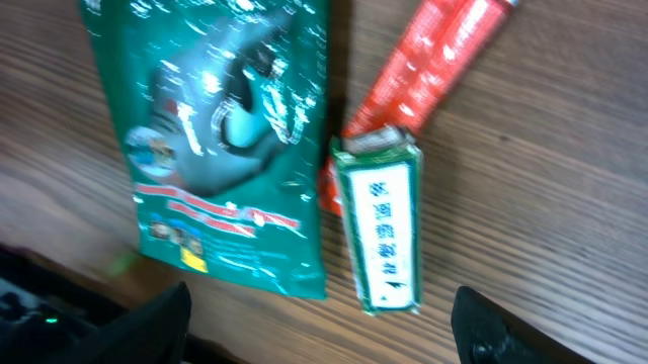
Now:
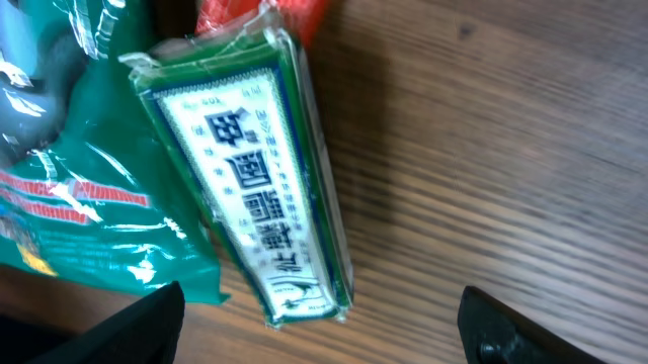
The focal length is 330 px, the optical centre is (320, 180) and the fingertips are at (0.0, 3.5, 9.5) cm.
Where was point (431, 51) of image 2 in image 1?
[482, 148]
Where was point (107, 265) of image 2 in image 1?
[251, 266]
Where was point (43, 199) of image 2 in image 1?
[223, 218]
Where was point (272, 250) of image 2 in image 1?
[383, 258]
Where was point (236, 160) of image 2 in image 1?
[378, 205]
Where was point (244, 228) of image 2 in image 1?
[370, 243]
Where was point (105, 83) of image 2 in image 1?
[294, 156]
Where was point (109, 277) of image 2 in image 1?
[248, 275]
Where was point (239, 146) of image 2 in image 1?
[382, 198]
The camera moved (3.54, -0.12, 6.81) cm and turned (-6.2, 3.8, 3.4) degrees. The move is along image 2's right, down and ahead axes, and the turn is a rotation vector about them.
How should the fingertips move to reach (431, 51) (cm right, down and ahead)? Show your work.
In image 1: (482, 148)
Lens distortion: small
Corrected for the turn = (482, 148) rotated by (6.2, -3.8, -3.4) degrees = (455, 104)
Disparity in y = 104 - 51 = 53 px
Pixels from centre = 104 - 180 = -76 px
Depth = (focal length * move down - pixels from centre * move ahead) / disparity = (330 * (-0.12) - (-76) * 6.81) / 53 = (-39.6 - (-517.56)) / 53 = 477.96 / 53 = 9.0 cm
Right of the camera = (x - centre x) * depth / focal length = (431 - 320) * 9.0 / 330 = 3.0 cm
Down from the camera = (y - centre y) * depth / focal length = (51 - 180) * 9.0 / 330 = -3.5 cm
Offset = (right, down, depth) - fingertips = (3.0, -3.5, 9.0) - (0.0, 3.5, 9.5) = (3.0, -7.0, -0.5) cm
If I closed now, would that point be between the fingertips? no
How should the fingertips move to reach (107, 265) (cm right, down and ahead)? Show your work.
In image 1: (251, 266)
Lens distortion: small
Corrected for the turn = (251, 266) rotated by (6.2, -3.8, -3.4) degrees = (234, 234)
Disparity in x = 234 - 107 = 127 px
Pixels from centre = 234 - 320 = -86 px
Depth = (focal length * move right - pixels from centre * move ahead) / disparity = (330 * 3.54 - (-86) * 6.81) / 127 = (1168.2 - (-585.66)) / 127 = 1753.86 / 127 = 13.8 cm
Right of the camera = (x - centre x) * depth / focal length = (107 - 320) * 13.8 / 330 = -8.9 cm
Down from the camera = (y - centre y) * depth / focal length = (265 - 180) * 13.8 / 330 = 3.6 cm
Offset = (right, down, depth) - fingertips = (-8.9, 3.6, 13.8) - (0.0, 3.5, 9.5) = (-8.9, 0.1, 4.3) cm
If I closed now, would that point be between the fingertips? no
